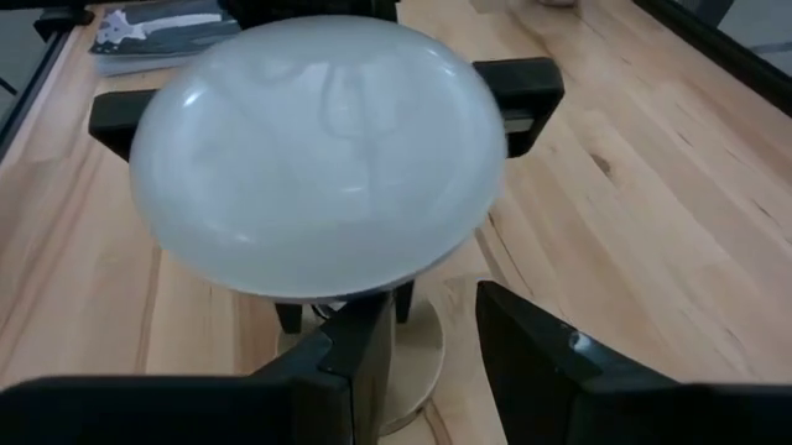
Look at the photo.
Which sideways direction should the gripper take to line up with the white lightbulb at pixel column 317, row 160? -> left
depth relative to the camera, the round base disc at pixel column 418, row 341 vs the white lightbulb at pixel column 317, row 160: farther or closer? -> farther
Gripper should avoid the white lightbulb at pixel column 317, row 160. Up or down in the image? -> down
